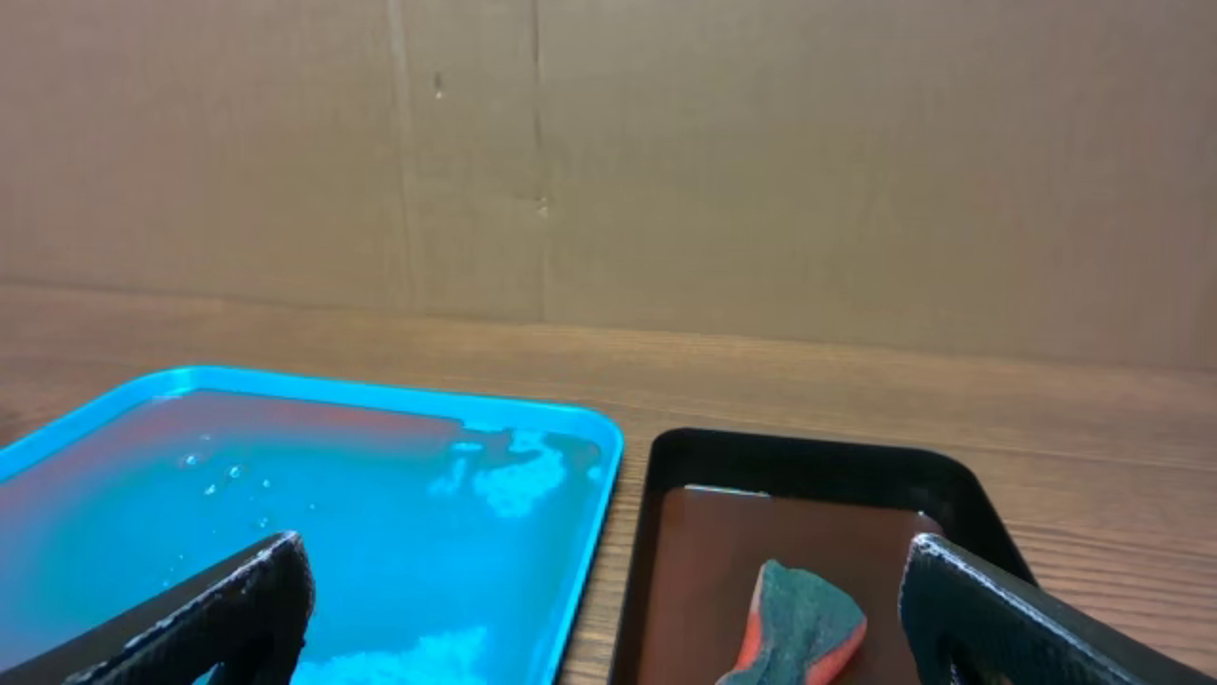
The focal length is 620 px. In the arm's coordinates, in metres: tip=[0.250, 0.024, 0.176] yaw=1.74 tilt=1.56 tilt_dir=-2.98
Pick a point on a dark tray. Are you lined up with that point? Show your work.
Dark tray: pixel (799, 524)
Going straight down, the gripper lands: below the picture
Offset right in the picture ~ 0.120 m
Offset up in the picture ~ 0.219 m
Picture right, in the arm's axes = (cos(yaw), sin(yaw)) = (cos(1.74), sin(1.74)) = (-0.168, 0.986)
Picture up, in the arm's axes = (-sin(yaw), cos(yaw)) = (-0.986, -0.168)
Move = offset right * picture right + offset up * picture up = 0.120 * (-0.168, 0.986) + 0.219 * (-0.986, -0.168) = (-0.236, 0.082) m
Goal = tip + move = (0.250, 0.024) + (-0.236, 0.082) = (0.014, 0.106) m
Distance to move = sqrt((-0.236)**2 + 0.082**2) = 0.250 m
Lined up (within 0.02 m)? 0.250 >= 0.02, so no
